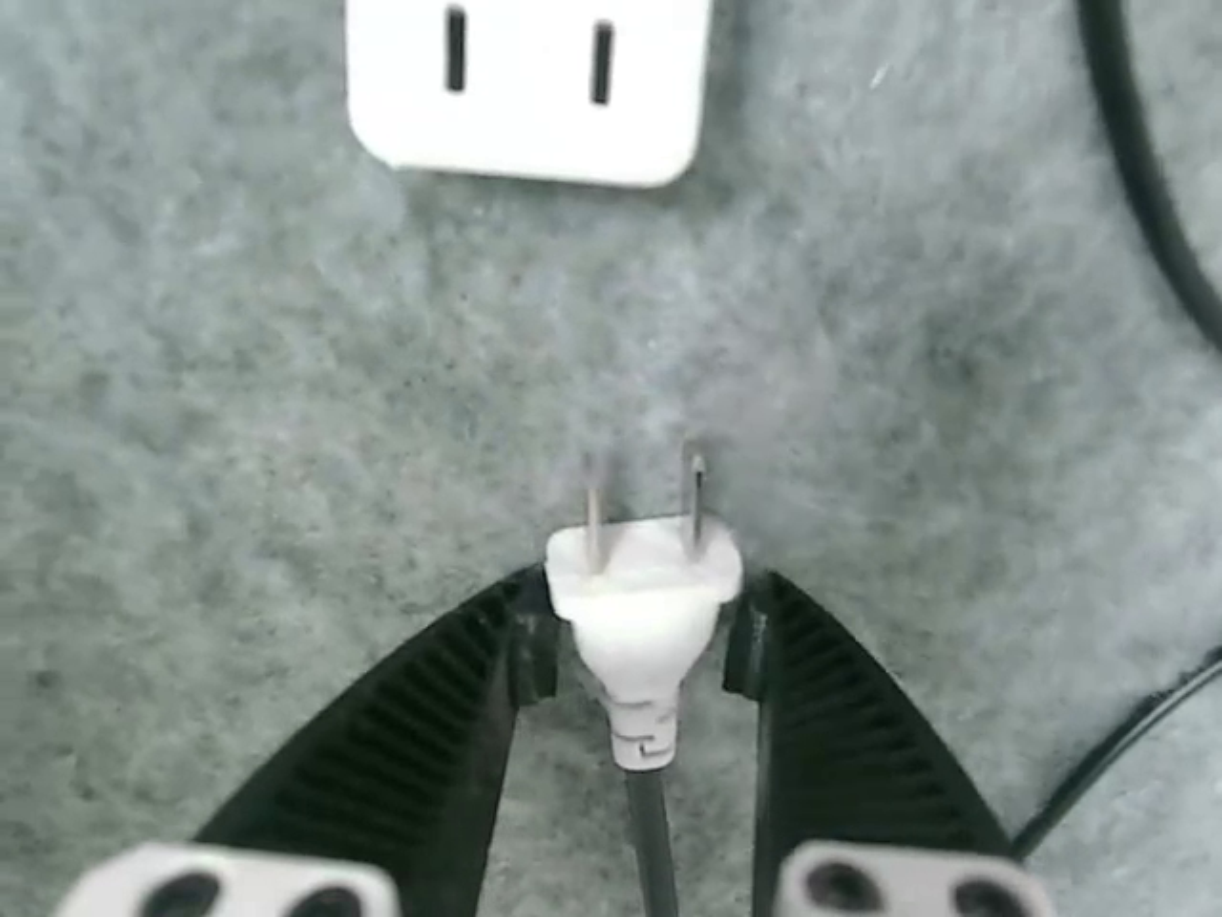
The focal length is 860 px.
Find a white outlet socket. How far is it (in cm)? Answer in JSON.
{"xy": [529, 86], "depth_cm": 7.3}
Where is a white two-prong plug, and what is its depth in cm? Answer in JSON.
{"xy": [644, 583], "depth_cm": 10.8}
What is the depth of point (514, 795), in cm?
13.5
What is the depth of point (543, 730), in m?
0.13
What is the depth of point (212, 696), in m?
0.12
